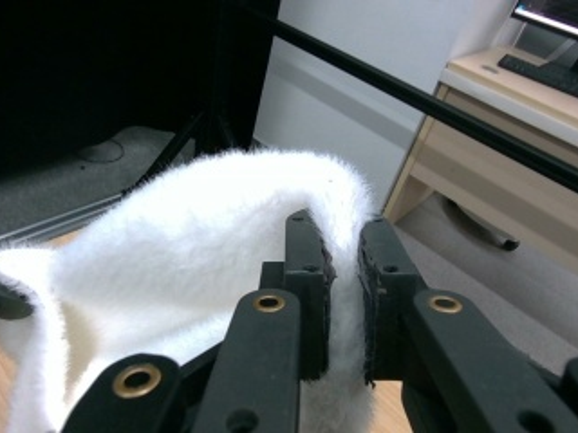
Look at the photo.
Q1. please estimate depth for the spot at pixel 242,244
Use inches. Digits only.
A1. 6.4

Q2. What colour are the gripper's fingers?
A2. The gripper's fingers are black.

Q3. Looking at this photo, what's the depth of the spot at 170,271 (inches)? Digits only.
A3. 6.7

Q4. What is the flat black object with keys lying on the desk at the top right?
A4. A computer keyboard

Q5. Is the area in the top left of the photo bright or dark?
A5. The top left of the photo is very dark, almost black.

Q6. Distance from camera: which is greater, the spot at pixel 120,94 or the spot at pixel 490,138?
A6. spot at pixel 120,94

Q7. How far is the spot at pixel 490,138 away from the spot at 170,271 (inches)? Digits only.
A7. 35.0

